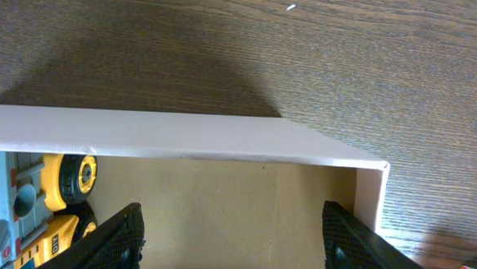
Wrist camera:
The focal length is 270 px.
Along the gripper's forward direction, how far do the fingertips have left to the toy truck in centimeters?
1.4
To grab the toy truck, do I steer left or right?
left
